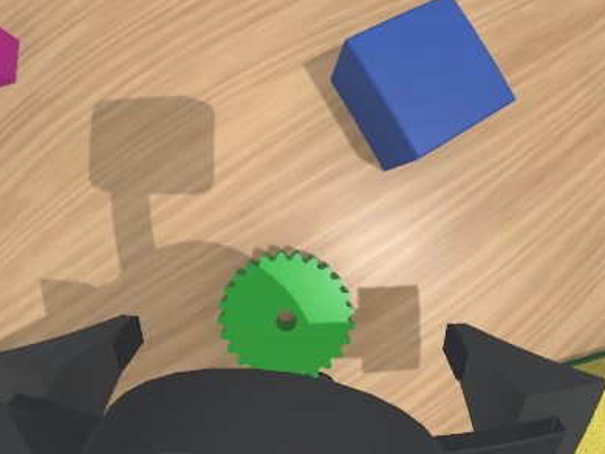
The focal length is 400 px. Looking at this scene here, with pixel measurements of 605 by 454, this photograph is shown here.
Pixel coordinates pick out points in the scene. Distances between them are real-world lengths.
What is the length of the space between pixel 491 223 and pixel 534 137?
45 mm

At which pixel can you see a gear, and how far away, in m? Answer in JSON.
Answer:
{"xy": [287, 293], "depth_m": 0.139}

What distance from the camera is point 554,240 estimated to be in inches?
6.17

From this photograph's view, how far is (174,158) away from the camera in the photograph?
14.8 centimetres

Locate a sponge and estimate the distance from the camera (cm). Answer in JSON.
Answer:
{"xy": [604, 440], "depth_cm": 13.4}

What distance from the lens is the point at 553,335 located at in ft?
0.52

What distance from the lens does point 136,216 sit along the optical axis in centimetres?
14.8

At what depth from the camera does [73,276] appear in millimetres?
148

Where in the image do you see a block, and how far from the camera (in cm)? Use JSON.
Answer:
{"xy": [418, 81], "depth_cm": 10.9}

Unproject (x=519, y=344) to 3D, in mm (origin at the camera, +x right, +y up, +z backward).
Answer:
(96, -54, -158)

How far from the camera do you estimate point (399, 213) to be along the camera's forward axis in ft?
0.50

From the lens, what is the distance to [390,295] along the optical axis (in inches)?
6.07

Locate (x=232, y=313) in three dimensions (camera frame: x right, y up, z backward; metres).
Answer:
(-0.024, -0.031, -0.138)

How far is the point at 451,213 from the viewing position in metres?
0.15

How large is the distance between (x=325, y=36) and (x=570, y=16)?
0.13 m

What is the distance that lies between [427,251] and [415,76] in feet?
0.24
